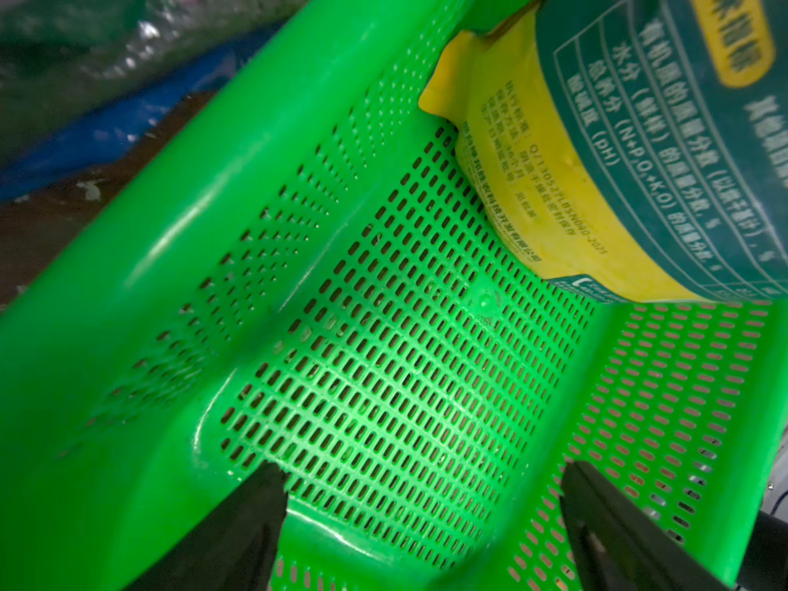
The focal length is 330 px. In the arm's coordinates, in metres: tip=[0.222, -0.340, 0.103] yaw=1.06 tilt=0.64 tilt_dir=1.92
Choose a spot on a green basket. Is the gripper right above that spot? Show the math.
Green basket: at (291, 309)
Going straight down, the gripper lands at: (346, 396)
Gap right in the picture ~ -0.027 m
Gap up in the picture ~ 0.044 m
Picture right, in the arm's axes = (cos(yaw), sin(yaw)) = (cos(1.06), sin(1.06)) = (0.489, 0.872)
Picture up, in the arm's axes = (-sin(yaw), cos(yaw)) = (-0.872, 0.489)
Move = gap right * picture right + gap up * picture up = -0.027 * (0.489, 0.872) + 0.044 * (-0.872, 0.489) = (-0.052, -0.002) m
Goal = tip + move = (0.222, -0.340) + (-0.052, -0.002) = (0.170, -0.342) m
Length of the move = sqrt((-0.052)**2 + (-0.002)**2) = 0.052 m
Lined up (within 0.02 m)? 0.052 >= 0.02, so no
